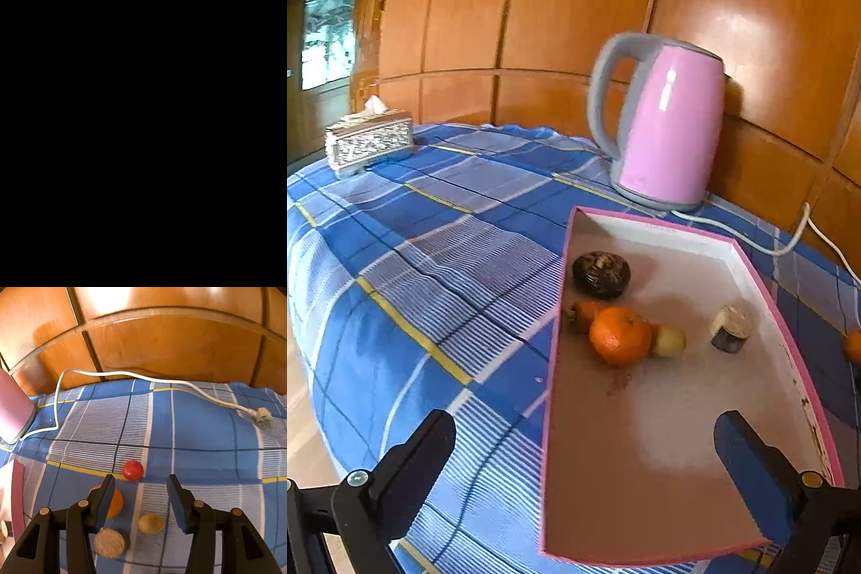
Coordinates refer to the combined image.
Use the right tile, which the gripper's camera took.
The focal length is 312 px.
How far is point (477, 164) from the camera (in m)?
0.443
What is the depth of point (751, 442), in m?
0.083
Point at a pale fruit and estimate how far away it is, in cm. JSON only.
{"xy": [669, 340], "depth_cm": 19.8}
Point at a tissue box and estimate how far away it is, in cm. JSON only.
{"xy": [369, 140], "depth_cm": 38.2}
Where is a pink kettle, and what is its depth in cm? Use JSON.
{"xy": [665, 125], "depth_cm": 32.0}
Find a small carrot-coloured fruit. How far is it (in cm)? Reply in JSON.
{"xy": [584, 314], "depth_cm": 20.6}
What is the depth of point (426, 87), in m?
0.686
